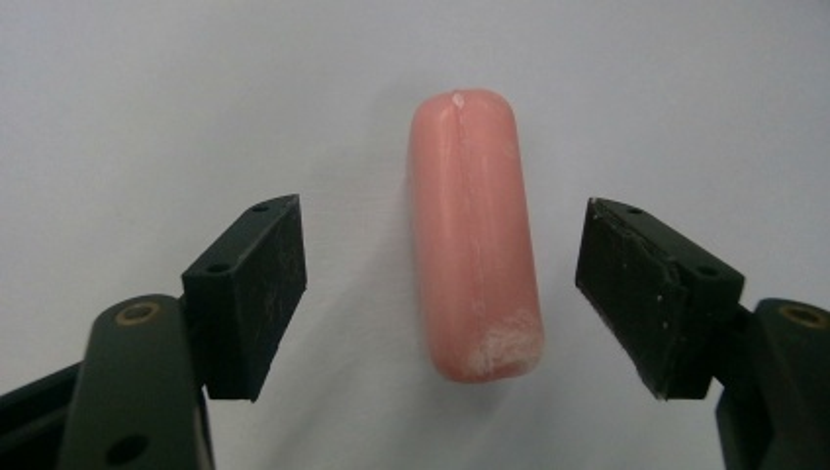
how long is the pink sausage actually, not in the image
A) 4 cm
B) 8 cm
B
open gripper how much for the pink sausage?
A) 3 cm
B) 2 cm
A
